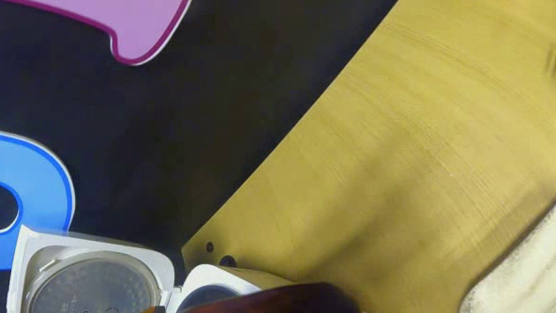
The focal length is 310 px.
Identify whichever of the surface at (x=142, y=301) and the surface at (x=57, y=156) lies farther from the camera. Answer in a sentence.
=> Of the surface at (x=142, y=301) and the surface at (x=57, y=156), the one sitting further away is the surface at (x=142, y=301).
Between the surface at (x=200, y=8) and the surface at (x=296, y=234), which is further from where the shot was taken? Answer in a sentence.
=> Of the surface at (x=296, y=234) and the surface at (x=200, y=8), the camera is farther from the surface at (x=296, y=234).
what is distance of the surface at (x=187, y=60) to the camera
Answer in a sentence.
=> In camera coordinates, the surface at (x=187, y=60) has a depth of 29.6 centimetres.
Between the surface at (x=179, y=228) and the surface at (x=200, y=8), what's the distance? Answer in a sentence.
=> A straight line from the surface at (x=179, y=228) to the surface at (x=200, y=8) would be 43.1 centimetres long.
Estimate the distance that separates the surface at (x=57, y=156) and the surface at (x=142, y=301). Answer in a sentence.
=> The distance separating the surface at (x=57, y=156) and the surface at (x=142, y=301) is roughly 25.9 centimetres.
